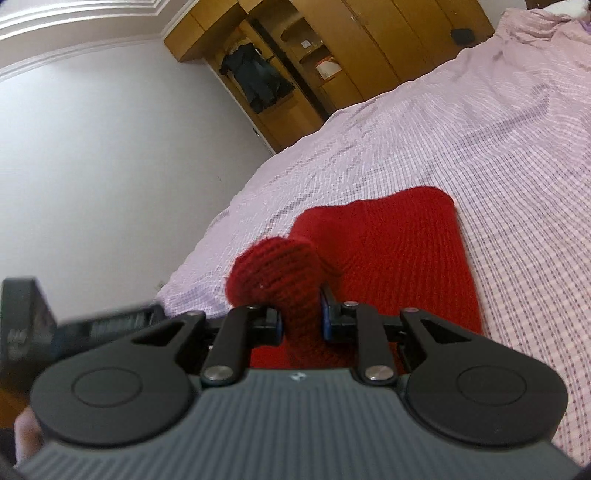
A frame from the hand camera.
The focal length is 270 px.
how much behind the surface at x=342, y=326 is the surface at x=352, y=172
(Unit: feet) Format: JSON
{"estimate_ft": 1.7}
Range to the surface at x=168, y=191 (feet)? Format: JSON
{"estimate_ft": 7.1}
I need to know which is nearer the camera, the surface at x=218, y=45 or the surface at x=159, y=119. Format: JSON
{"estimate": "surface at x=159, y=119"}
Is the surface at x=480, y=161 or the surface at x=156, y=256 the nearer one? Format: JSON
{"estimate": "surface at x=480, y=161"}
